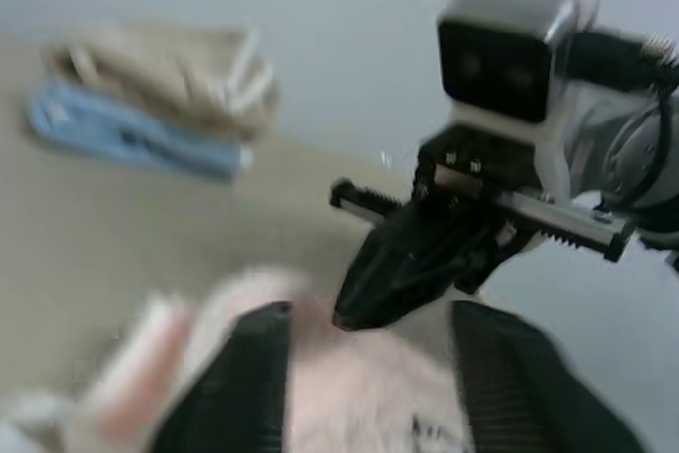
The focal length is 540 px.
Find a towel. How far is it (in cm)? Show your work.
Pixel: (71, 116)
Edges: (30, 103), (242, 168)
Apparent span = √((242 − 30)² + (168 − 103)²) = 222 px
Actual span ≈ 14.1 cm
Depth = focal length × actual span / apparent span = 540 × 14.1 / 222 = 34.3 cm
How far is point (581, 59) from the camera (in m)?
0.19
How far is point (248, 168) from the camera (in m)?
0.45
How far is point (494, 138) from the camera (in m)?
0.21
